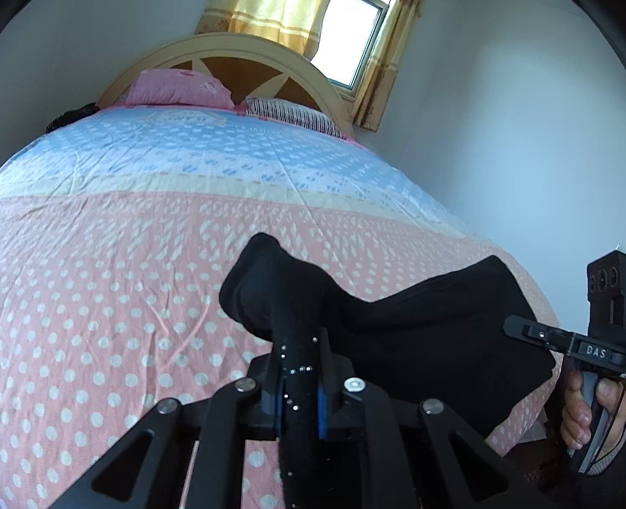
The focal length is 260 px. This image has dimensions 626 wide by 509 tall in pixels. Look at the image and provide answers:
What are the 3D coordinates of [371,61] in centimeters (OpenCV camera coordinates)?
(47.0, -149.7, 152.9)

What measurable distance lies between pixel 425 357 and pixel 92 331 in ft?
0.82

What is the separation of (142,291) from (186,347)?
70 millimetres

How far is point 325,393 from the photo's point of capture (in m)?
0.08

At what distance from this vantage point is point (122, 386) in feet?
0.37

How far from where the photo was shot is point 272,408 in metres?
0.07

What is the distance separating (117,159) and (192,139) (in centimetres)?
24.7

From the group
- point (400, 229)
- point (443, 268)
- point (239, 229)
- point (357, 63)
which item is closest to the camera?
point (239, 229)

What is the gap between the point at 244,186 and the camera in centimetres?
40.9

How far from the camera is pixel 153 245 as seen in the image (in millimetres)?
232

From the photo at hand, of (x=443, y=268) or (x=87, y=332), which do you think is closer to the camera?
(x=87, y=332)

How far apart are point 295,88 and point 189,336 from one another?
185.3 centimetres

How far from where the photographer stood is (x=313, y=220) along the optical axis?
389mm

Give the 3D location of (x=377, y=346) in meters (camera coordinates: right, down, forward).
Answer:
(0.044, 0.060, 0.158)

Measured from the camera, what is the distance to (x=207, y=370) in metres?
0.15

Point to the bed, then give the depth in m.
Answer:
(99, 278), 0.171 m

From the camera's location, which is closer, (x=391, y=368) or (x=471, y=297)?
(x=391, y=368)

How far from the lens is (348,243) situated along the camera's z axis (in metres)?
0.36
